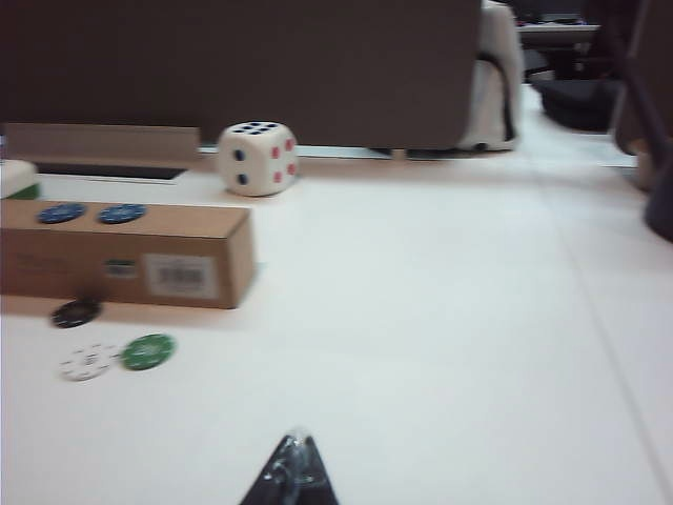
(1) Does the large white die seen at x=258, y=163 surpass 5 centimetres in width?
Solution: Yes.
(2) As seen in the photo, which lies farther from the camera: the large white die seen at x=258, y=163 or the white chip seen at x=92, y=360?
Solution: The large white die.
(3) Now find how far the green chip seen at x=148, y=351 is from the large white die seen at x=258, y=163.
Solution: 31.5 centimetres.
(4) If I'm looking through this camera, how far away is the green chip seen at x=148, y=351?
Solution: 35.9 centimetres.
